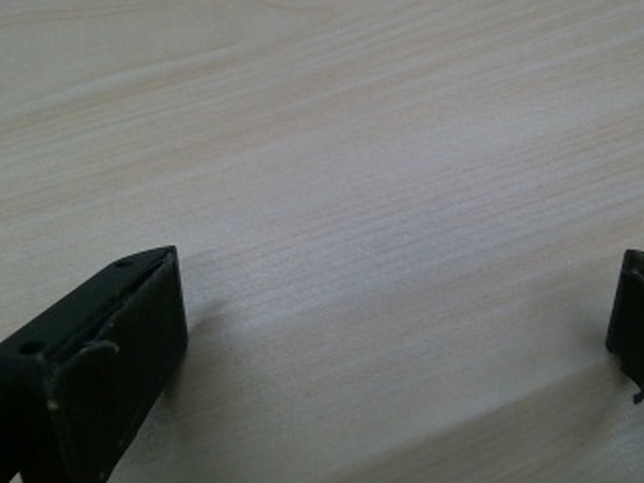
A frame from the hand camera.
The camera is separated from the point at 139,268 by 8 centimetres.
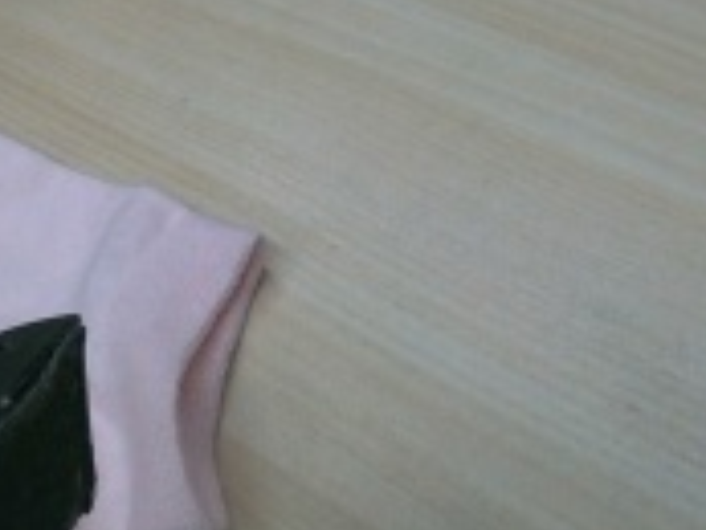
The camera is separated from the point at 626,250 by 16 centimetres.
